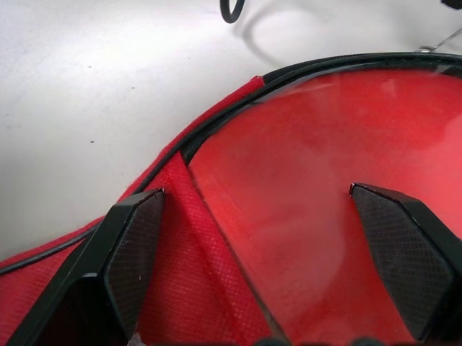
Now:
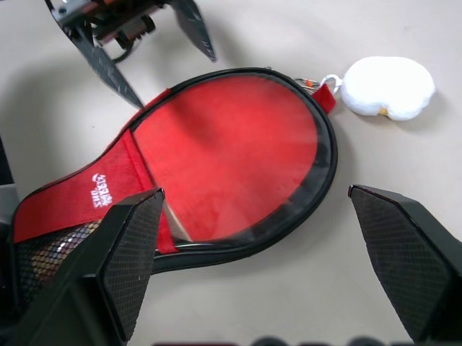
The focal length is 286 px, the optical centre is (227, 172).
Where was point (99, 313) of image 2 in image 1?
on the gripper
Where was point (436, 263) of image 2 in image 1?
on the gripper
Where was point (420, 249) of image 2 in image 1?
on the gripper
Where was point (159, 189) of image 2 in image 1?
on the gripper
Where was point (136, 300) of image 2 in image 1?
on the gripper
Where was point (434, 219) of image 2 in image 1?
on the gripper
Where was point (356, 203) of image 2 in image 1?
on the gripper
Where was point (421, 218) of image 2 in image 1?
on the gripper
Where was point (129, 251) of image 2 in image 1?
on the gripper
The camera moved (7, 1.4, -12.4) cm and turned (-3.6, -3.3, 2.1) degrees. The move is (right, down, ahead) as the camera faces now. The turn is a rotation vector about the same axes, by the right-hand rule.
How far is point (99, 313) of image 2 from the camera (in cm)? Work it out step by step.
In image 1: it moves with the camera, so can't triangulate
Depth ~ 6.2 cm
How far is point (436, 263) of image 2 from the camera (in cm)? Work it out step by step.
In image 1: it moves with the camera, so can't triangulate
Depth ~ 6.1 cm
